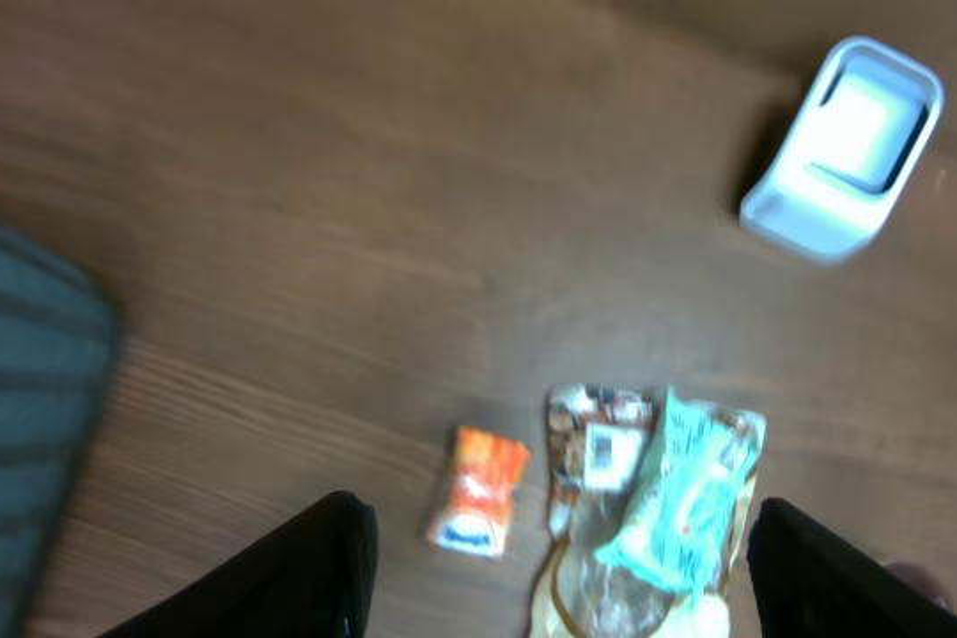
How far does the TCP still need to travel forward to reach the level of the pale green packet? -> The pale green packet: 0.225 meters.
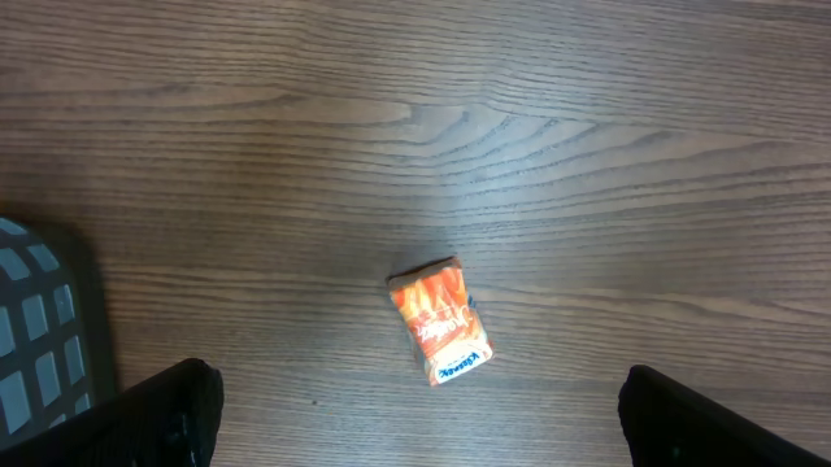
How far does the TCP still need to travel forward to reach the level of the small orange packet? -> The small orange packet: 0.160 meters.
